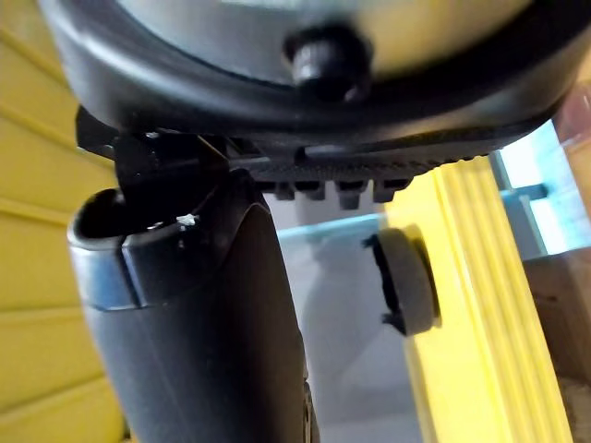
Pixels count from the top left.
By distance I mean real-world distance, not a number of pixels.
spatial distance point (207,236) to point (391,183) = 0.066 m
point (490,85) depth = 0.055 m
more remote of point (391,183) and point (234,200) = point (391,183)
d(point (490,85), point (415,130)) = 0.016 m
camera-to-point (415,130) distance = 0.060 m
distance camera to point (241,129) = 0.059 m
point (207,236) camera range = 0.055 m
